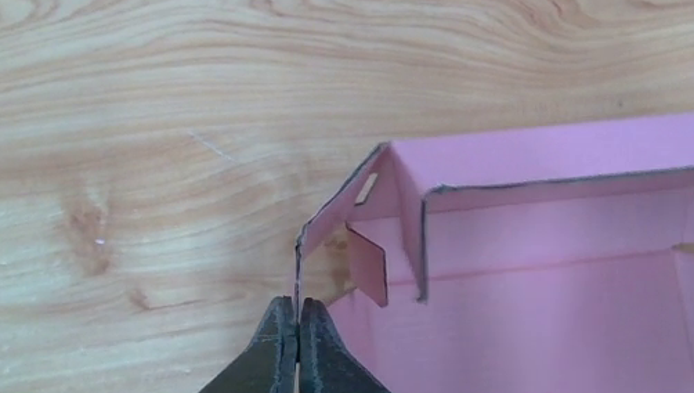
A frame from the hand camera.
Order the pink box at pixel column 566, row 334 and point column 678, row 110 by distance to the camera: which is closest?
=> pink box at pixel column 566, row 334
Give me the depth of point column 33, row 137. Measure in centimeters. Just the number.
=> 22
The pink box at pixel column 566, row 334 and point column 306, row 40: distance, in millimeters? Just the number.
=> 148
